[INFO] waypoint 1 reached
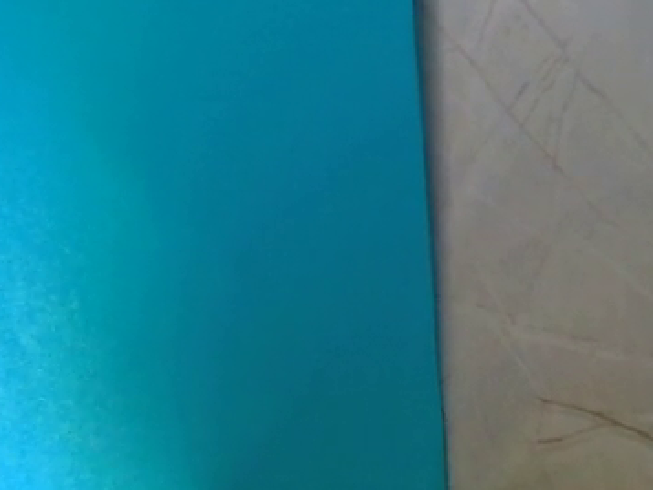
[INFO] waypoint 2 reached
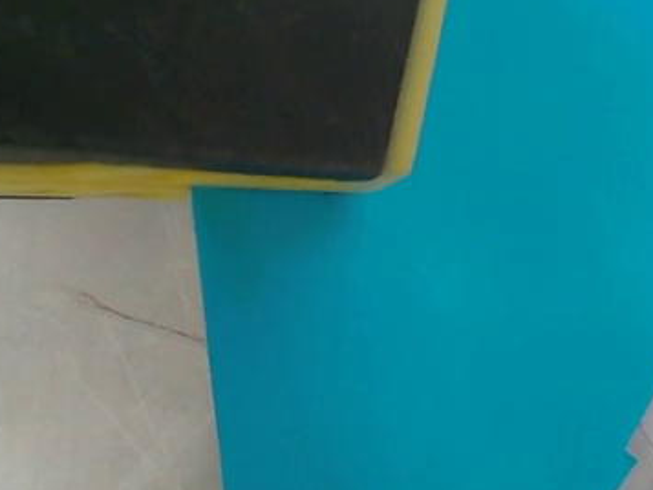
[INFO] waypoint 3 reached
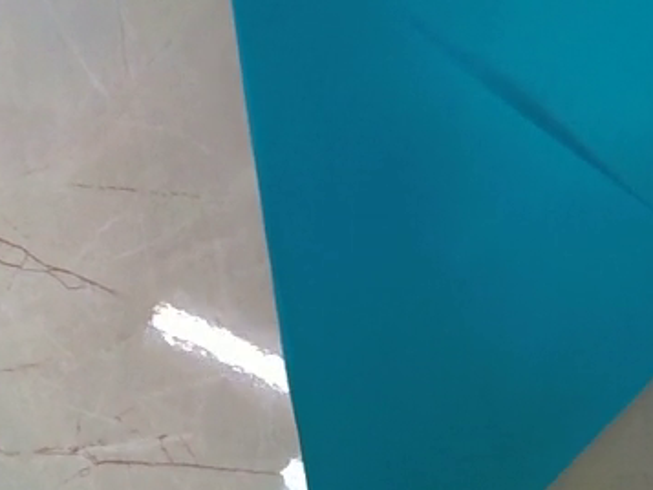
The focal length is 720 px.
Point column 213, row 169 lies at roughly 11.3 centimetres from the camera.
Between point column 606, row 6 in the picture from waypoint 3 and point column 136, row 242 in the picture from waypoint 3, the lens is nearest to point column 606, row 6 in the picture from waypoint 3.
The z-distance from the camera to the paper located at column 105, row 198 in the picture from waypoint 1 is 7.9 centimetres.
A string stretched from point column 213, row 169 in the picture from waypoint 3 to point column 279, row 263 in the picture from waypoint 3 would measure 1.8 centimetres.
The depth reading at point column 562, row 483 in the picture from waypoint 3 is 9.8 centimetres.
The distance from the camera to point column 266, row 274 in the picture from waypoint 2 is 9.9 centimetres.
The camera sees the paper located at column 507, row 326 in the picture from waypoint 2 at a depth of 11.2 centimetres.
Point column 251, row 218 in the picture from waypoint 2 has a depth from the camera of 9.9 centimetres.
